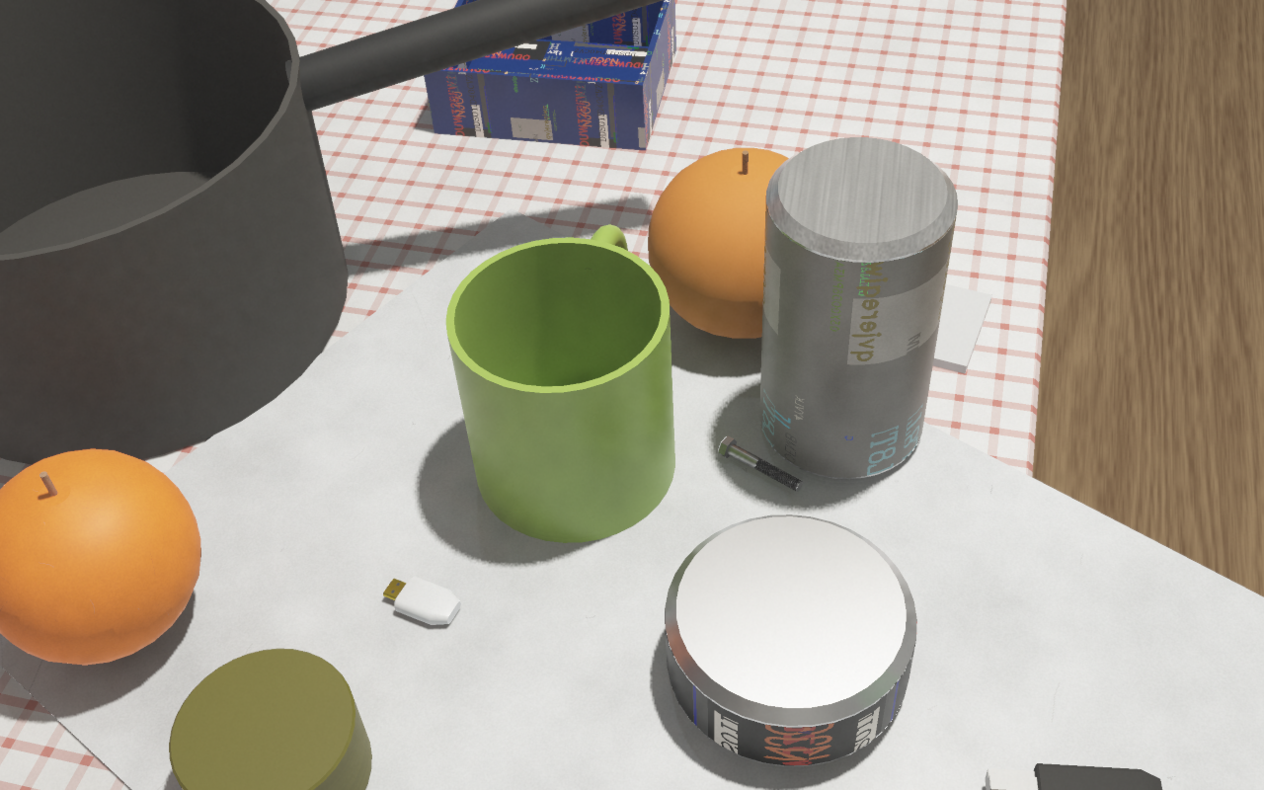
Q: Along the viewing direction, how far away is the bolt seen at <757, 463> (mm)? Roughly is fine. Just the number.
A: 549
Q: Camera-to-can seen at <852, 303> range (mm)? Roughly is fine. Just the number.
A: 475
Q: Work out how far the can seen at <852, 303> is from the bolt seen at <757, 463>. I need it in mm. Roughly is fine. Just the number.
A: 98
